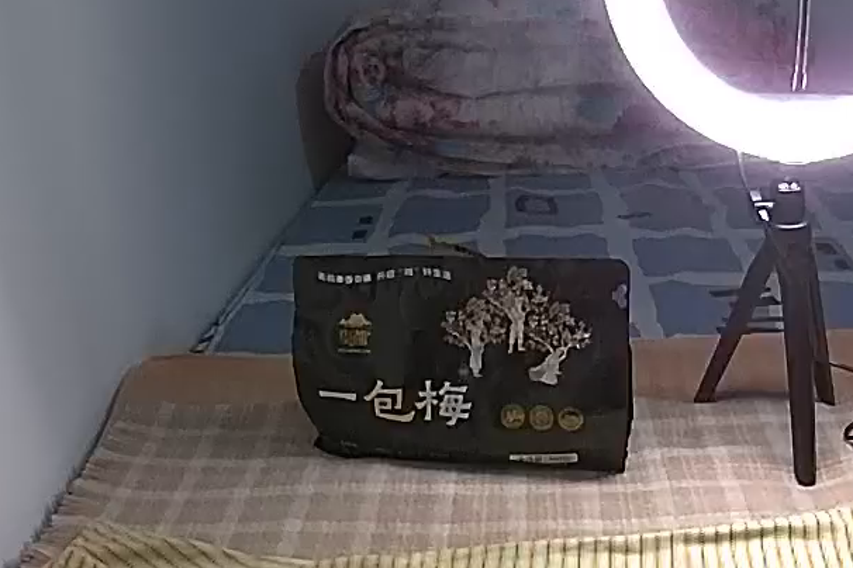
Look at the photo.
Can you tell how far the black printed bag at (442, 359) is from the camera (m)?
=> 0.594 m.
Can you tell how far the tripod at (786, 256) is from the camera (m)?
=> 0.577 m.
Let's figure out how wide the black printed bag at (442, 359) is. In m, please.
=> 0.145 m.
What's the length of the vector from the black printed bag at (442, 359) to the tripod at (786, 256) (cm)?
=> 24.6 cm.
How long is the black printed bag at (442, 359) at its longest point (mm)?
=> 240 mm.
